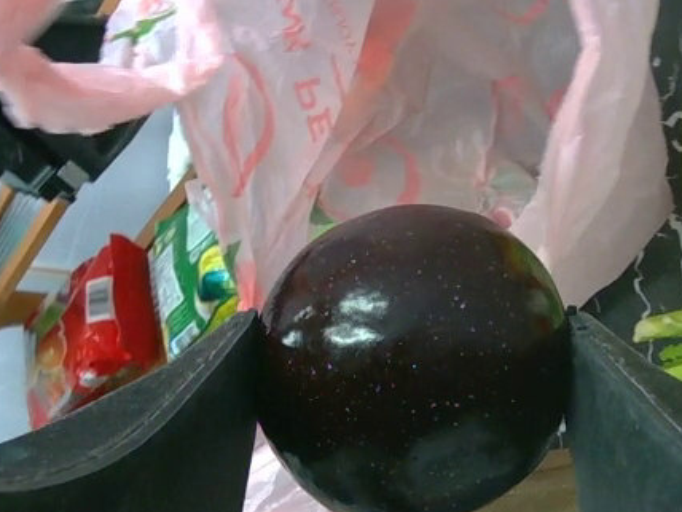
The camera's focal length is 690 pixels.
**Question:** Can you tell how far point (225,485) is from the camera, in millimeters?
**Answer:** It's roughly 117 millimeters from the lens.

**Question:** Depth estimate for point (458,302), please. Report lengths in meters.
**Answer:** About 0.126 meters.

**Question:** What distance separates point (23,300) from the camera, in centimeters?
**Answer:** About 72.1 centimeters.

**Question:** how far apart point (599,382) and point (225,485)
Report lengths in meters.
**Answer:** Close to 0.064 meters.

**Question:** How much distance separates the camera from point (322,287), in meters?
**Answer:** 0.131 meters, roughly.

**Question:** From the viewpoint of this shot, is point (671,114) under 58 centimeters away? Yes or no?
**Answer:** yes

